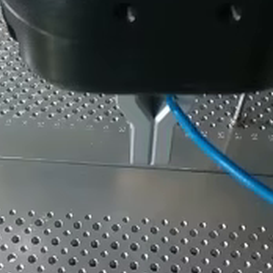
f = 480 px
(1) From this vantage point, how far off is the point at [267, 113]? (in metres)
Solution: 0.607 metres.
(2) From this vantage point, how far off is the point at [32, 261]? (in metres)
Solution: 0.470 metres.
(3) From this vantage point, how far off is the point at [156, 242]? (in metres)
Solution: 0.484 metres.
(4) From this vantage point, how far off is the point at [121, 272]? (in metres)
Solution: 0.462 metres.
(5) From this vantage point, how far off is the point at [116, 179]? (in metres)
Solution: 0.530 metres.
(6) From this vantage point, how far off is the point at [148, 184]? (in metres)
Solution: 0.529 metres.
